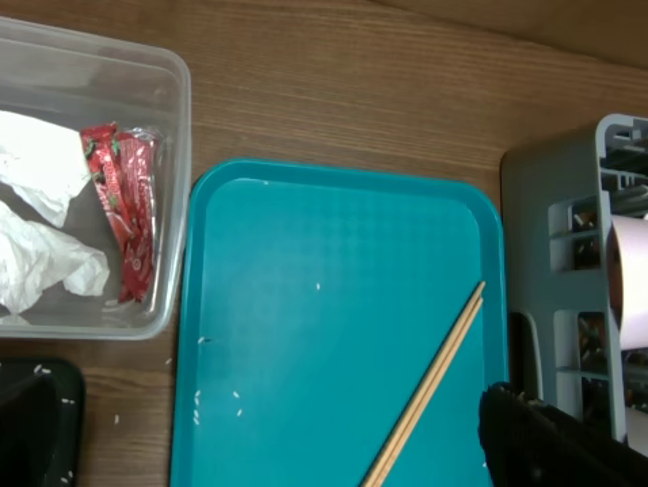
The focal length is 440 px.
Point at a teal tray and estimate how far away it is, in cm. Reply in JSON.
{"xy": [342, 257], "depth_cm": 39.9}
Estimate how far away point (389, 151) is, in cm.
43.0
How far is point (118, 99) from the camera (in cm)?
35.6
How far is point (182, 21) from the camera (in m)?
0.401
